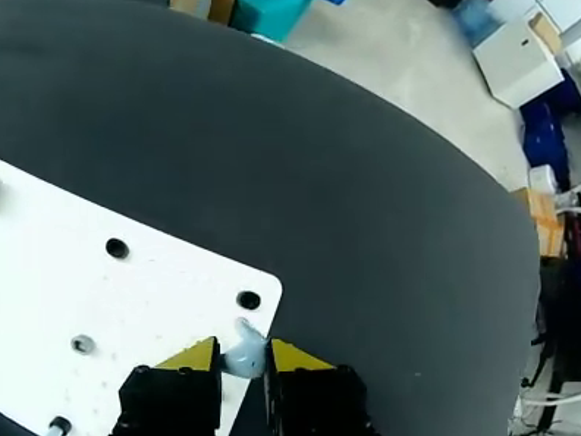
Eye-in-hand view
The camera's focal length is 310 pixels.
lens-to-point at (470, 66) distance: 1889 millimetres
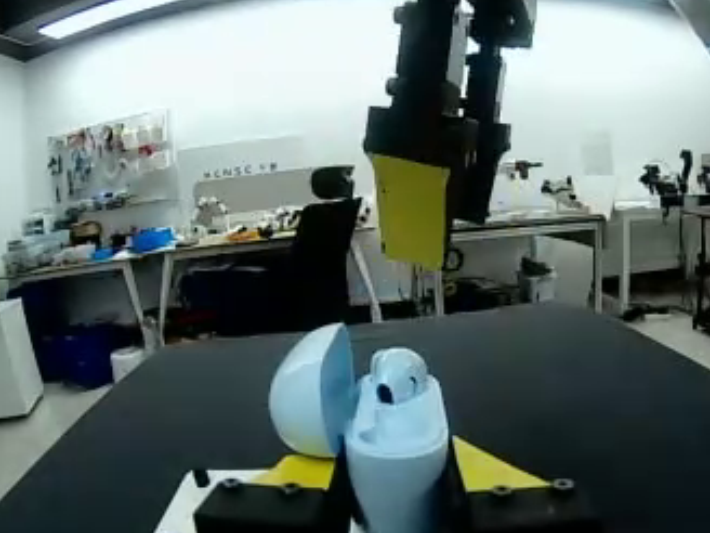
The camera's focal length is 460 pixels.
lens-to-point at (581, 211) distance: 2249 millimetres
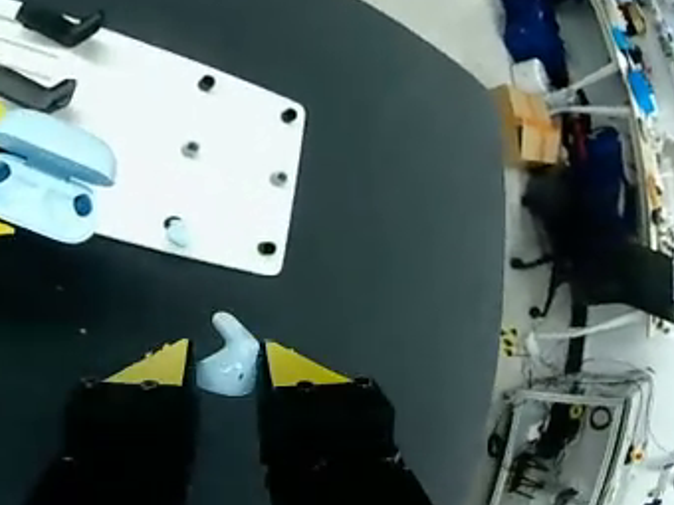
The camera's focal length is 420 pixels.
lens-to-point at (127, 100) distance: 269 millimetres
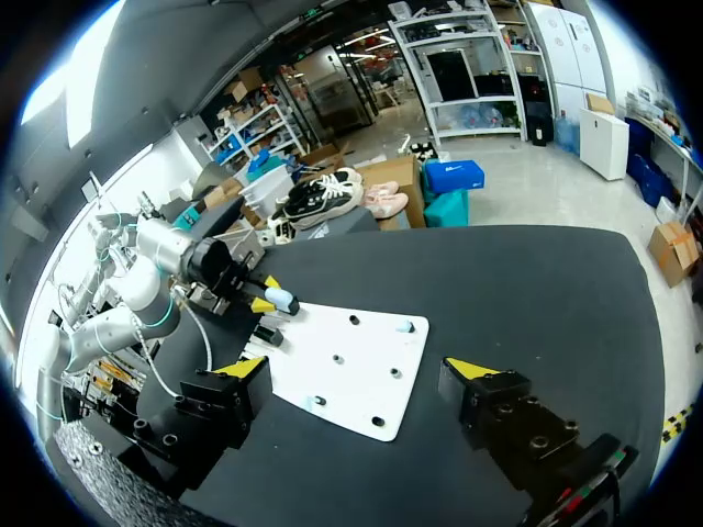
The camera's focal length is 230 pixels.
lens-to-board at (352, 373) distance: 269 millimetres
